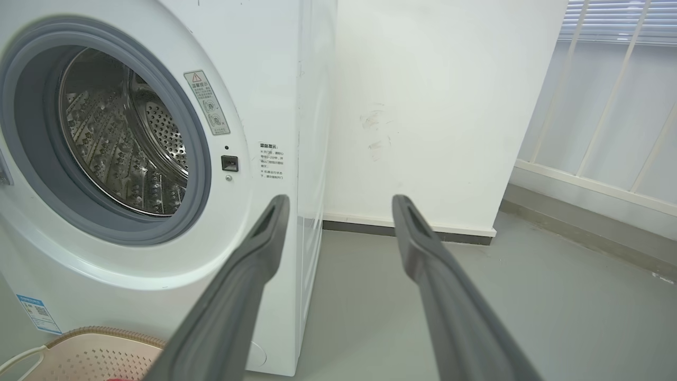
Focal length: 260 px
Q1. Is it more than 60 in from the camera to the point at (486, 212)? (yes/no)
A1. no

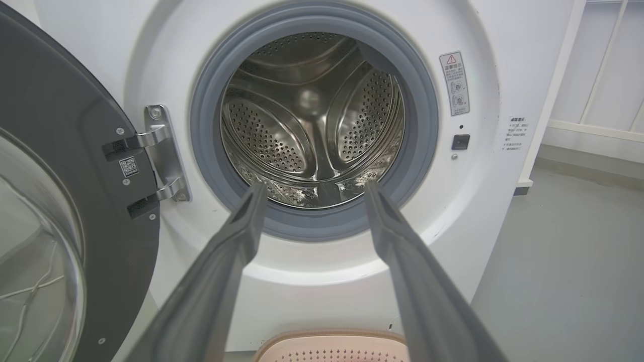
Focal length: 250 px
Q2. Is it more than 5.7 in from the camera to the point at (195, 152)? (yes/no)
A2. yes

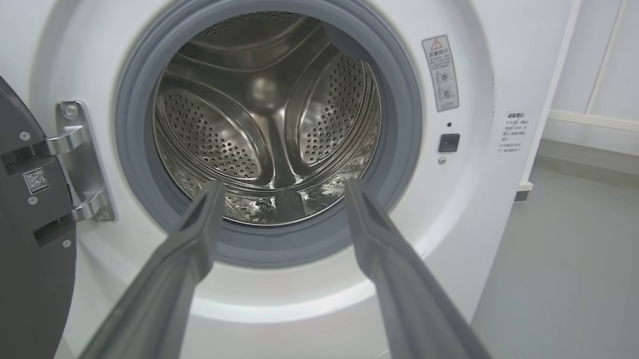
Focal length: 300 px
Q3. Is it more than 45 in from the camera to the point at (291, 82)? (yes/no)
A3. no

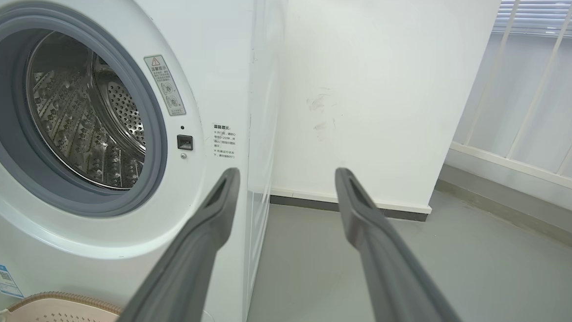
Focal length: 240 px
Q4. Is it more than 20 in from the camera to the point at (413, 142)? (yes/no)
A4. yes

